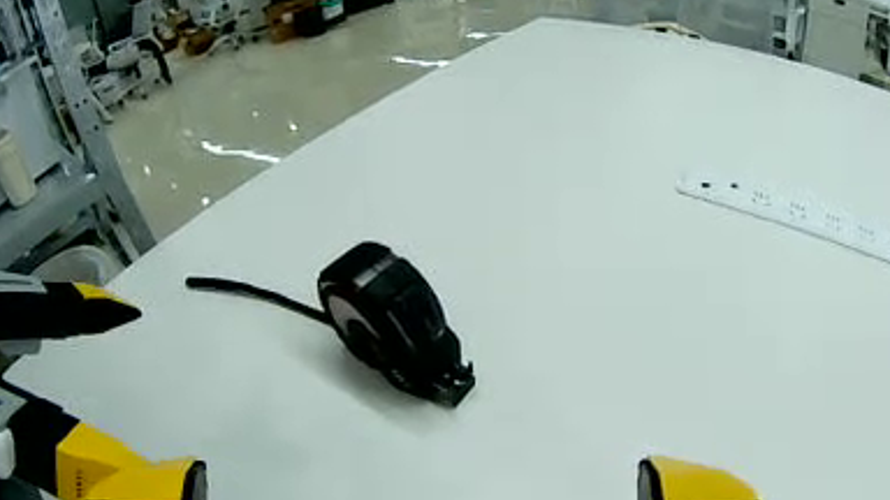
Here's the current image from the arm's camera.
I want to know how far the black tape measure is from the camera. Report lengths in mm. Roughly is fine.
273 mm
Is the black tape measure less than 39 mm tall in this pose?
No
